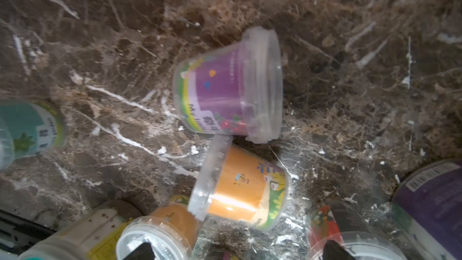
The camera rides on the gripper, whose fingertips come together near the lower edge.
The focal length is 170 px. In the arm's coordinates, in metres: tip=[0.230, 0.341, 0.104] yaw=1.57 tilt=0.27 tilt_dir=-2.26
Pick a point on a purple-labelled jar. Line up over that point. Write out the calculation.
Purple-labelled jar: pixel (441, 202)
Going straight down, the gripper lands at: (248, 212)
Gap right in the picture ≈ 0.133 m
Gap up in the picture ≈ 0.009 m
Picture right, in the arm's axes = (cos(yaw), sin(yaw)) = (cos(1.57), sin(1.57)) = (0.001, 1.000)
Picture up, in the arm's axes = (-sin(yaw), cos(yaw)) = (-1.000, 0.001)
Move = gap right × picture right + gap up × picture up = 0.133 × (0.001, 1.000) + 0.009 × (-1.000, 0.001) = (-0.009, 0.133) m
Goal = tip + move = (0.230, 0.341) + (-0.009, 0.133) = (0.221, 0.474) m
Length of the move = √((-0.009)² + 0.133²) = 0.133 m
Lined up already (within 0.02 m)? 0.133 ≥ 0.02, so no
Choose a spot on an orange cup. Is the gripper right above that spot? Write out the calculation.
Orange cup: pixel (240, 190)
Going straight down, the gripper lands at: (248, 212)
Gap right in the picture ≈ -0.006 m
Gap up in the picture ≈ 0.015 m
Picture right, in the arm's axes = (cos(yaw), sin(yaw)) = (cos(1.57), sin(1.57)) = (0.001, 1.000)
Picture up, in the arm's axes = (-sin(yaw), cos(yaw)) = (-1.000, 0.001)
Move = gap right × picture right + gap up × picture up = -0.006 × (0.001, 1.000) + 0.015 × (-1.000, 0.001) = (-0.015, -0.006) m
Goal = tip + move = (0.230, 0.341) + (-0.015, -0.006) = (0.215, 0.335) m
Length of the move = √((-0.015)² + (-0.006)²) = 0.016 m
Lined up (within 0.02 m)? 0.016 < 0.02, so yes
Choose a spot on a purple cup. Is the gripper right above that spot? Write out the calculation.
Purple cup: pixel (226, 86)
Going straight down, the gripper lands at: (248, 212)
Gap right in the picture ≈ -0.014 m
Gap up in the picture ≈ 0.080 m
Picture right, in the arm's axes = (cos(yaw), sin(yaw)) = (cos(1.57), sin(1.57)) = (0.001, 1.000)
Picture up, in the arm's axes = (-sin(yaw), cos(yaw)) = (-1.000, 0.001)
Move = gap right × picture right + gap up × picture up = -0.014 × (0.001, 1.000) + 0.080 × (-1.000, 0.001) = (-0.080, -0.014) m
Goal = tip + move = (0.230, 0.341) + (-0.080, -0.014) = (0.150, 0.327) m
Length of the move = √((-0.080)² + (-0.014)²) = 0.081 m
Lined up (within 0.02 m)? 0.081 ≥ 0.02, so no
